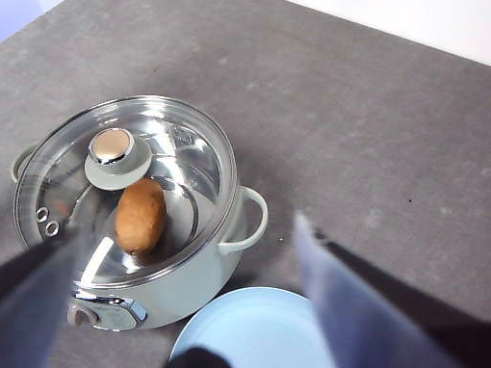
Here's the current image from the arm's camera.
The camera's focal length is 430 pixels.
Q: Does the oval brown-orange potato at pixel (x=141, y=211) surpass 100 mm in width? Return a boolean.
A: False
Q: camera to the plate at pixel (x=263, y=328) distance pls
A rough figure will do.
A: About 47 cm
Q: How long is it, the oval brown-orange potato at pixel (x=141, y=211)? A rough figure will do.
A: About 9 cm
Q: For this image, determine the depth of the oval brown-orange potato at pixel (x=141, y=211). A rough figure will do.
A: About 47 cm
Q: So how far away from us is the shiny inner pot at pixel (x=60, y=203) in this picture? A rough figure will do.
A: About 52 cm
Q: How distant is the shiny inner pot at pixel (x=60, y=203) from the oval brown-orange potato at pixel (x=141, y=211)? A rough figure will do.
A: About 12 cm
